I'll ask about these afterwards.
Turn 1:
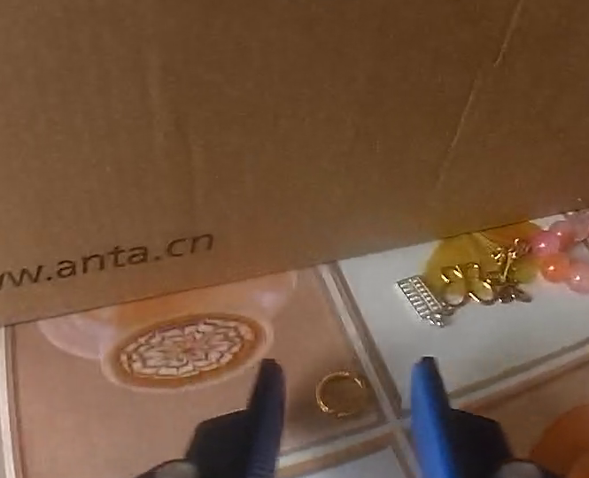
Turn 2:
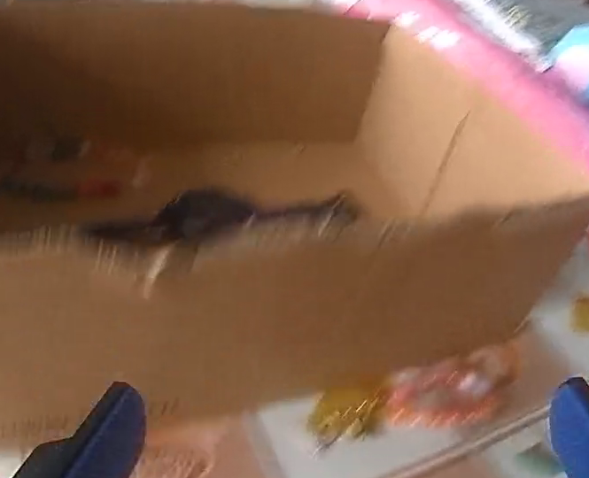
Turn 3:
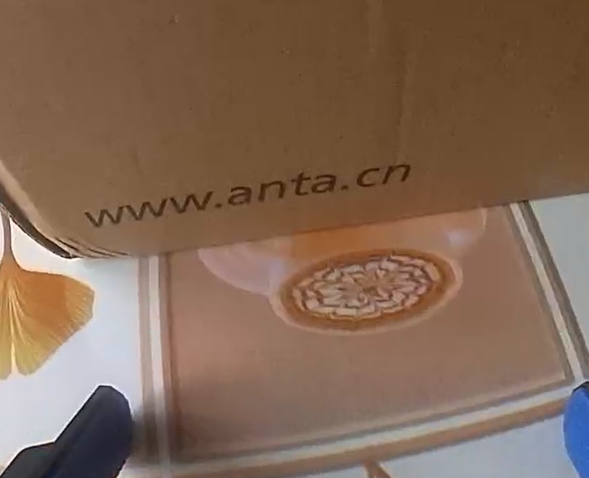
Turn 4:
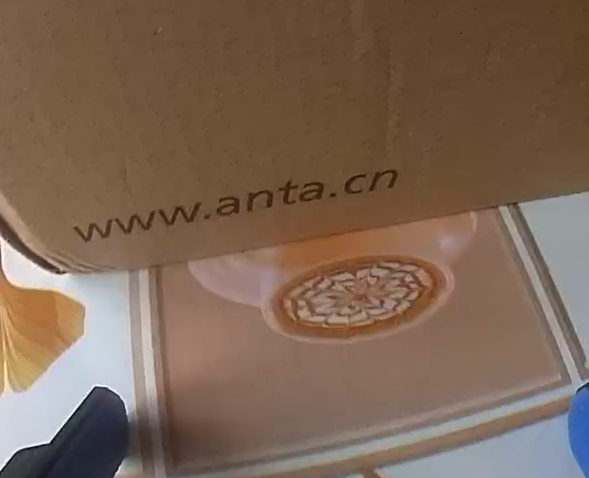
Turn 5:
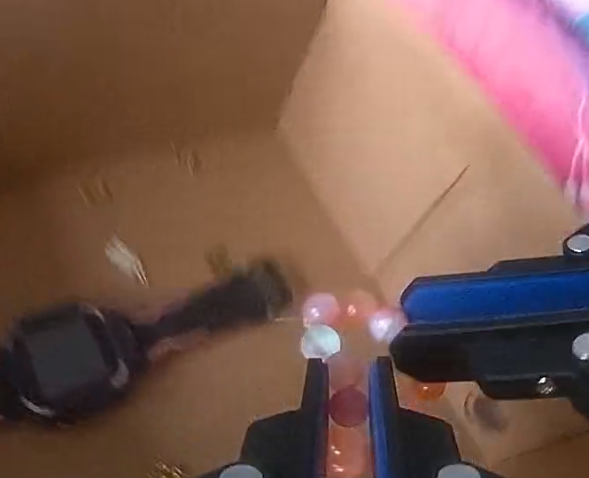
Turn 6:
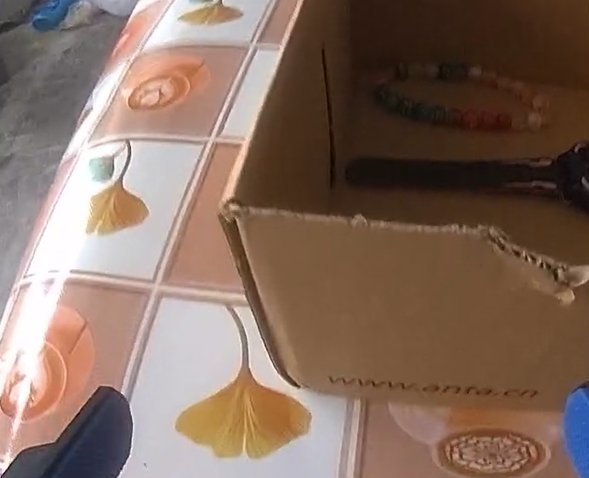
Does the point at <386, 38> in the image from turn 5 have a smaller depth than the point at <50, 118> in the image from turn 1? No.
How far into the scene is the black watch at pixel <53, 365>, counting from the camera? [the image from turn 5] 17.3 cm.
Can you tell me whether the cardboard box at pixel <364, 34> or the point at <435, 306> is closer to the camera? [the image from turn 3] The cardboard box at pixel <364, 34>.
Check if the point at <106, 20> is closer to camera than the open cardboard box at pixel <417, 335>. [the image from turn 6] No.
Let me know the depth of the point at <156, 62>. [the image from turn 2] 33.6 cm.
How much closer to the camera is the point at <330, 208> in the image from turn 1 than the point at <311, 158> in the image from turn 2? 27.8 cm.
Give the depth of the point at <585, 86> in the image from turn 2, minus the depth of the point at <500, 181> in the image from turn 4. 42.4 cm.
